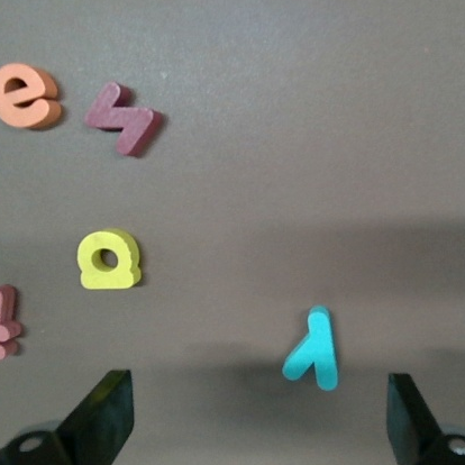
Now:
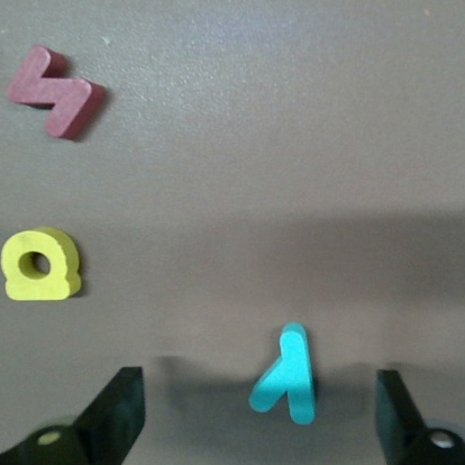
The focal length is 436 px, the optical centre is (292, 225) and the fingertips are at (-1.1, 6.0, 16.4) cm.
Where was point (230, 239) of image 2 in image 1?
[265, 237]
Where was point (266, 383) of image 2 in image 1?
[296, 355]
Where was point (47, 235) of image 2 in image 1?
[115, 235]
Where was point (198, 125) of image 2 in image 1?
[239, 143]
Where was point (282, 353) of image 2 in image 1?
[310, 330]
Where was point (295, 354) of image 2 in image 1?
[321, 331]
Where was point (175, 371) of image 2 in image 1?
[219, 348]
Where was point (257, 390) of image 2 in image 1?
[289, 362]
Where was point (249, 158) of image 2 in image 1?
[281, 170]
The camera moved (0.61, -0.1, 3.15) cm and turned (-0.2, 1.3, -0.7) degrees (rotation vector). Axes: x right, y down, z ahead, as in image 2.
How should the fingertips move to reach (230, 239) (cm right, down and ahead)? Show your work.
Match in image 1: (265, 237)
Lens distortion: small
With the camera's turn undone = (265, 237) rotated by (0.2, -1.3, 0.7) degrees = (255, 235)
Shift in x = 255 − 230 = 25 px
Pixels from centre = 255 − 292 = -37 px
Depth = (focal length × move right − pixels from centre × move ahead) ÷ shift = (436 × 0.61 − (-37) × 3.15) ÷ 25 = (265.96 − (-116.55)) ÷ 25 = 382.51 ÷ 25 = 15.3 cm
Right of the camera = (x − centre x) × depth ÷ focal length = (230 − 292) × 15.3 ÷ 436 = -2.2 cm
Down from the camera = (y − centre y) × depth ÷ focal length = (239 − 225) × 15.3 ÷ 436 = 0.5 cm
Offset = (right, down, depth) − fingertips = (-2.2, 0.5, 15.3) − (-1.1, 6.0, 16.4) = (-1.1, -5.5, -1.1) cm
Between the fingers? no
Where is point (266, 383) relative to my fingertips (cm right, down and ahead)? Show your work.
Match in image 1: (296, 355)
Lens distortion: small
With the camera's turn undone = (296, 355) rotated by (0.2, -1.3, 0.7) degrees = (285, 353)
Shift in y = 353 − 383 = -30 px
Pixels from centre = 353 − 225 = 128 px
Depth = (focal length × move down − pixels from centre × move ahead) ÷ shift = (436 × (-0.1) − 128 × 3.15) ÷ (-30) = (-43.6 − 403.2) ÷ (-30) = -446.8 ÷ (-30) = 14.9 cm
Right of the camera = (x − centre x) × depth ÷ focal length = (266 − 292) × 14.9 ÷ 436 = -0.9 cm
Down from the camera = (y − centre y) × depth ÷ focal length = (383 − 225) × 14.9 ÷ 436 = 5.4 cm
Offset = (right, down, depth) − fingertips = (-0.9, 5.4, 14.9) − (-1.1, 6.0, 16.4) = (0.2, -0.6, -1.5) cm
Between the fingers? yes
